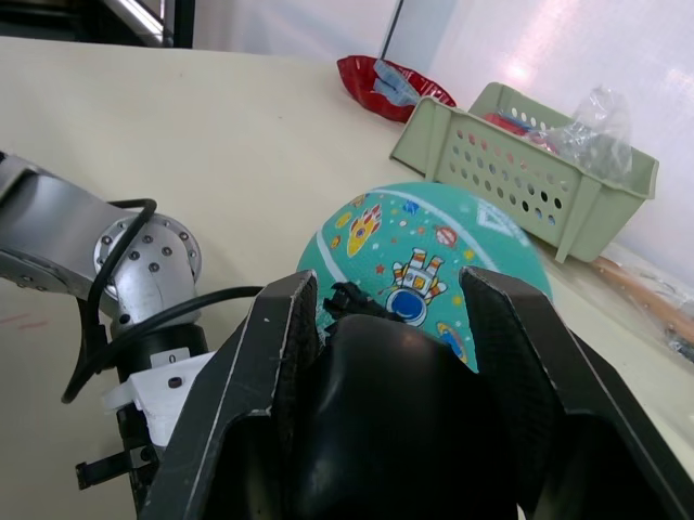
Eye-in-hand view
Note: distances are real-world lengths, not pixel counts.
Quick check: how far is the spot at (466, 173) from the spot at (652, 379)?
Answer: Roughly 0.31 meters.
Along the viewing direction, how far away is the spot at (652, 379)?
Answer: Estimated at 0.43 meters.
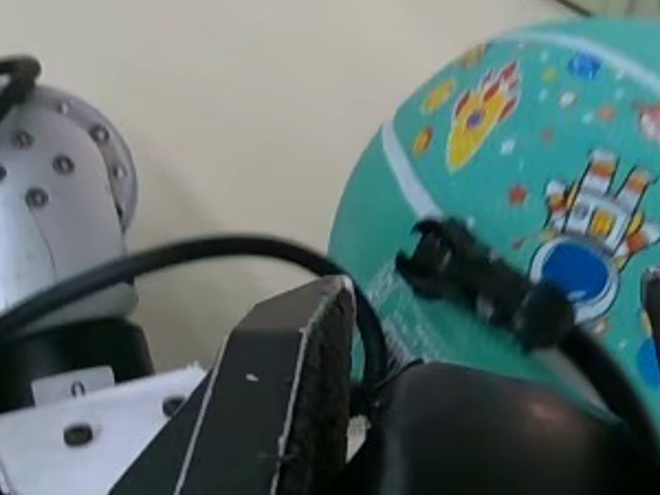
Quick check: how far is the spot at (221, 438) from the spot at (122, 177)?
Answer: Roughly 0.20 meters.
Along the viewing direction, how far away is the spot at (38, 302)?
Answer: Estimated at 0.21 meters.
